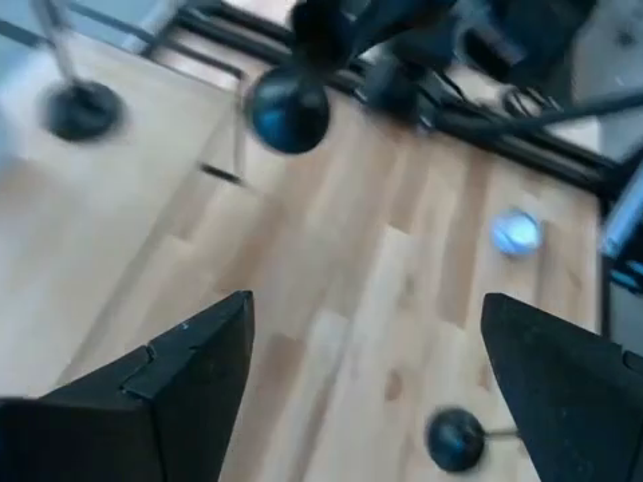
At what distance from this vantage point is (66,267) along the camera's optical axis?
1.123 ft

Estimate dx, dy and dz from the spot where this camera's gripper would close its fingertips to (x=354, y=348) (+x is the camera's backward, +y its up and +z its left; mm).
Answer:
(-397, -106, -26)

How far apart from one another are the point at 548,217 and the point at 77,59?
2.135 ft

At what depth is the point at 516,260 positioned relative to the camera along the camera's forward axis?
0.61 metres

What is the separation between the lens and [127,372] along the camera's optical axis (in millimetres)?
67

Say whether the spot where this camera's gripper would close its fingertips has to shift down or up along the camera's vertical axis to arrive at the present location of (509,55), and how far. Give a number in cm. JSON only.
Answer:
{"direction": "up", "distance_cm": 12.0}

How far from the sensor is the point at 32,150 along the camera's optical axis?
1.257ft

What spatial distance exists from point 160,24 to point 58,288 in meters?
0.50

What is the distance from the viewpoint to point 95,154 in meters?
0.39

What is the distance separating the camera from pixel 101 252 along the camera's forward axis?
1.158 ft

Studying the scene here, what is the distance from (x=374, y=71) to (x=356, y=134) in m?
0.11

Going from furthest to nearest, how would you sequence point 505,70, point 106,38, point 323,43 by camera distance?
point 106,38, point 505,70, point 323,43

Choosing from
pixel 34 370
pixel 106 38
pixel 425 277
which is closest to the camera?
pixel 34 370

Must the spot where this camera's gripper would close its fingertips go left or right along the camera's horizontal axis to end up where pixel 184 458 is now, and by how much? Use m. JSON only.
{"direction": "left", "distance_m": 0.035}

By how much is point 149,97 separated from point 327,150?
0.27m

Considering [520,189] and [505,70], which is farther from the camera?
[520,189]

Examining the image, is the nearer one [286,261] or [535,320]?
[535,320]

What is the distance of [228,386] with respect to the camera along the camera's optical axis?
0.288 feet

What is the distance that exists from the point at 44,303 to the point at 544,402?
352mm

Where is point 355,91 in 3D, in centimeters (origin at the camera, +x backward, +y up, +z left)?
(-69.4, 23.8, -5.5)

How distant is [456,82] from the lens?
0.75 m

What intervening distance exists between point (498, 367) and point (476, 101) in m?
0.72

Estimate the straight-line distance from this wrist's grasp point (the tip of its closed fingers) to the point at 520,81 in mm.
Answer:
194

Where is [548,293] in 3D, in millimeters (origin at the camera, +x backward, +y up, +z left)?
(-592, -74, -316)

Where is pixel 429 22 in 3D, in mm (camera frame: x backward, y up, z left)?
(-238, 121, -60)

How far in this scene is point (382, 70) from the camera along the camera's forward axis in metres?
0.67

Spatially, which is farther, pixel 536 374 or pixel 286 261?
pixel 286 261
